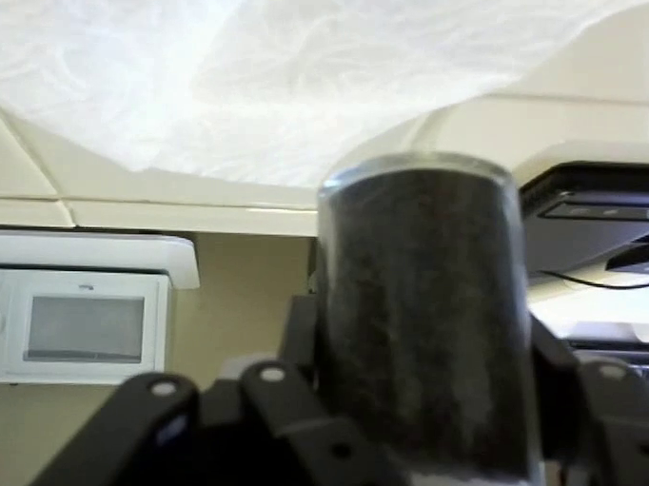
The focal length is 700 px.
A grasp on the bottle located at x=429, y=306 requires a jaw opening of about 0.041 metres.
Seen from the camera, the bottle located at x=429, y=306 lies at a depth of 0.127 metres.
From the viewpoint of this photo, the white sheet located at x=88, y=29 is 0.171 metres away.
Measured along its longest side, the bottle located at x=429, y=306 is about 0.058 metres.
